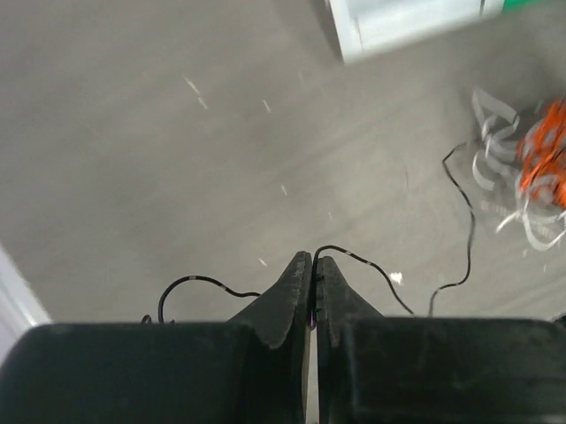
What's the depth of the point at column 505, row 137 in this frame?
[A] 49.0 cm
[B] 18.7 cm
[C] 30.3 cm
C
Camera-wise, the point at column 502, row 345 or the point at column 299, row 66, which is closer?
[A] the point at column 502, row 345
[B] the point at column 299, row 66
A
Depth to the point at column 562, row 88, please.
[A] 13.2 cm
[B] 2.8 cm
[C] 6.0 cm
[D] 28.9 cm
D
Say how far the point at column 562, row 88 is from the point at column 505, row 137.
[A] 5.8 cm
[B] 3.5 cm
A
The point at column 502, row 345 from the point at column 299, row 66, distance?
[A] 22.6 cm
[B] 31.8 cm
B
In terms of distance from the camera, by what margin does the point at column 120, row 225 exceed the point at column 353, row 102?
[A] 5.2 cm
[B] 7.7 cm
A
How much distance separates the camera from the point at column 463, row 285?
[A] 5.4 cm
[B] 9.8 cm
[C] 32.9 cm
[D] 18.0 cm
C
